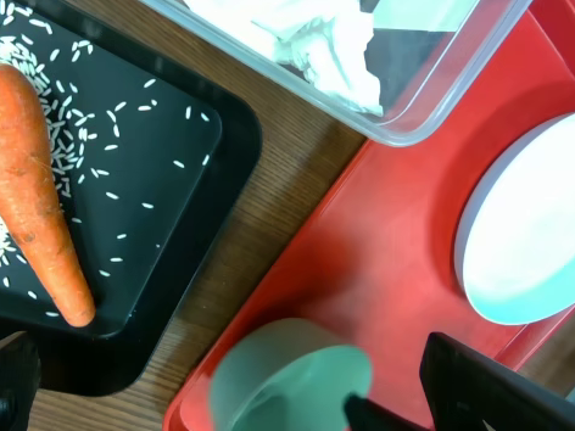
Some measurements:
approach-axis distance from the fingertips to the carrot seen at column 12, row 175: 4 in.
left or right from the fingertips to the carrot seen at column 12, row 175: Left.
